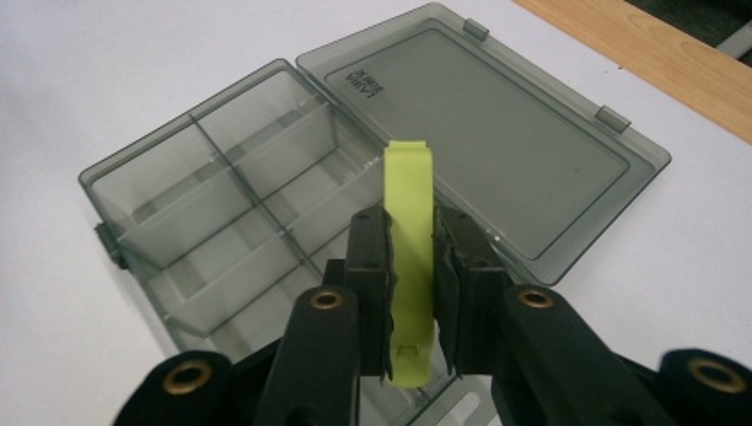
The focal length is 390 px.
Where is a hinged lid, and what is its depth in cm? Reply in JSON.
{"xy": [547, 164], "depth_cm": 23.8}
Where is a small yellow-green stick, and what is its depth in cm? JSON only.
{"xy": [408, 160], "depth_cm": 8.8}
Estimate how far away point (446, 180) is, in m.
0.233
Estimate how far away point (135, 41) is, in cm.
30.7
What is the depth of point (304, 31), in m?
0.309
